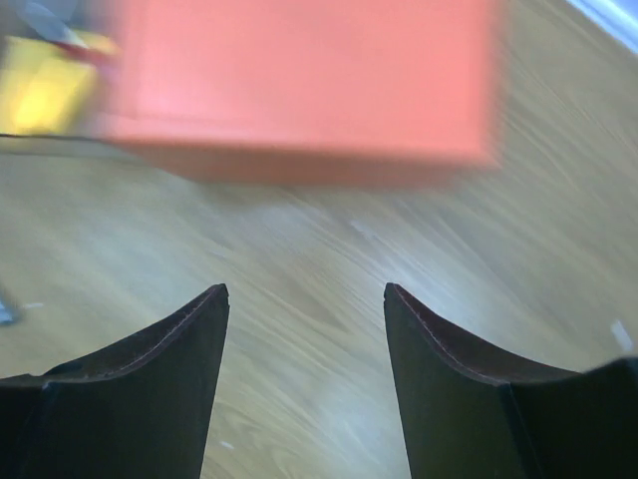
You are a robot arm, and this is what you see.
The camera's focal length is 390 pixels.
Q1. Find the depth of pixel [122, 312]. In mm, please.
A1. around 372 millimetres

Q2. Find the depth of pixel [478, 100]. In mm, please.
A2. around 222 millimetres

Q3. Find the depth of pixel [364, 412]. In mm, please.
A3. around 368 millimetres

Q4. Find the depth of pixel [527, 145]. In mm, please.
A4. around 366 millimetres

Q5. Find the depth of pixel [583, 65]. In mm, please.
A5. around 366 millimetres

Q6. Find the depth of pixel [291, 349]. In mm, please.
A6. around 369 millimetres

